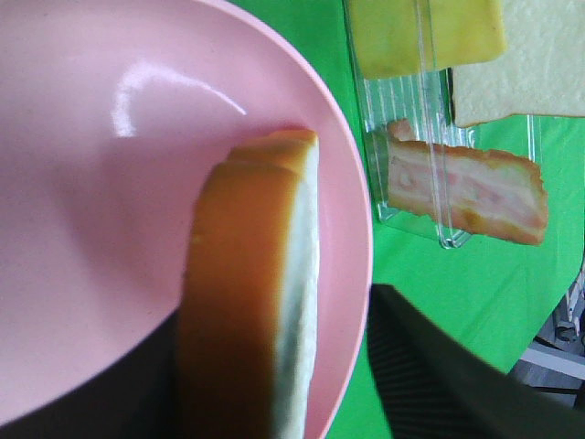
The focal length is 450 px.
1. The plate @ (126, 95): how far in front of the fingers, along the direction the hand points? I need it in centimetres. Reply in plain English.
The approach depth from the fingertips to the plate @ (126, 95) is about 5.0 centimetres.
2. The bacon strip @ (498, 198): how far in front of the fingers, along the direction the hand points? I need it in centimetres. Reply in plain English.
The approach depth from the fingertips to the bacon strip @ (498, 198) is about 9.1 centimetres.
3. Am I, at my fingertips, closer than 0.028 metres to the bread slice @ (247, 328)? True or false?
false
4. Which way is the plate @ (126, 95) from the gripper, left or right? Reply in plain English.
From the hand's current position, the plate @ (126, 95) is to the left.
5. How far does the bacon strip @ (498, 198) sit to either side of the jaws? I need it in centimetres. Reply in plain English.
Lining my fingers up with the bacon strip @ (498, 198) takes a sideways move of 9.6 centimetres to the right.
